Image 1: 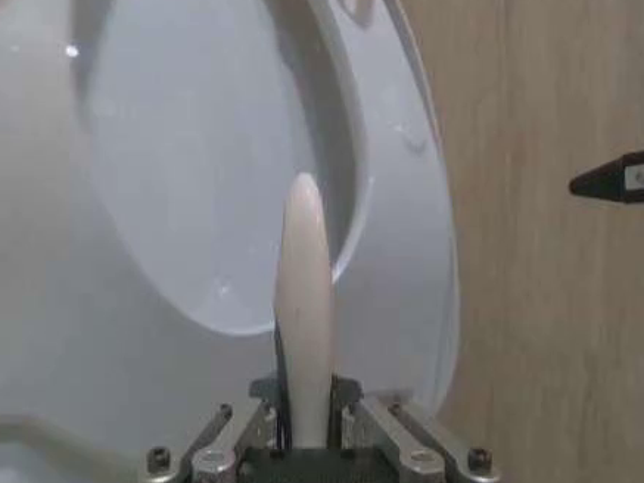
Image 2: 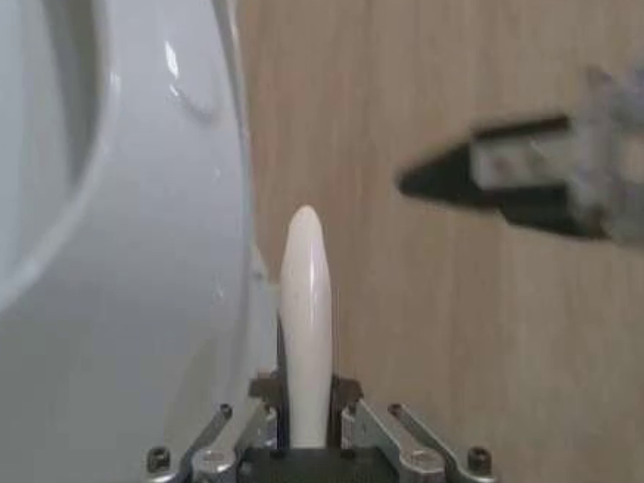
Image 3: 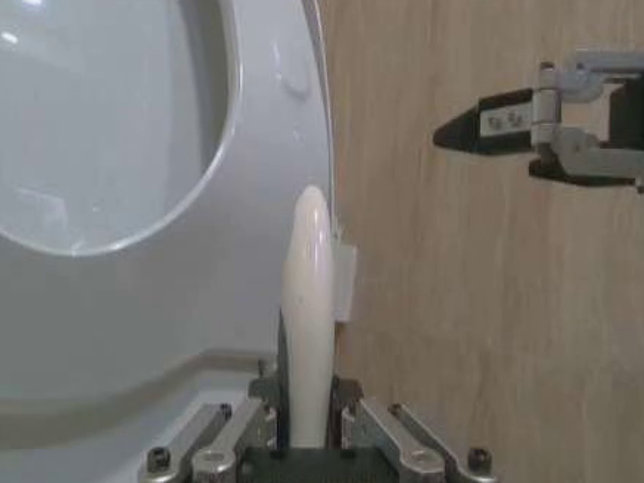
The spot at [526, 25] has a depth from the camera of 0.637 m.
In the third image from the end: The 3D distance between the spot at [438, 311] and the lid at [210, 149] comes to 0.186 m.
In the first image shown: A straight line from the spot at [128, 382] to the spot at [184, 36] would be 0.192 m long.
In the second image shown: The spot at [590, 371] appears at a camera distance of 0.459 m.
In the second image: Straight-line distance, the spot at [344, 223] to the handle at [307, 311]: 0.406 m.
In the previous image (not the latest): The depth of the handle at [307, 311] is 0.165 m.
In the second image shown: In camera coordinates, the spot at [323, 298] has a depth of 0.169 m.
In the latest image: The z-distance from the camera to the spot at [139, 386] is 0.278 m.
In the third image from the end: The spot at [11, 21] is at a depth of 0.215 m.
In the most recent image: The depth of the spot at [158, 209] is 0.315 m.
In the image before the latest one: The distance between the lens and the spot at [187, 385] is 0.217 m.
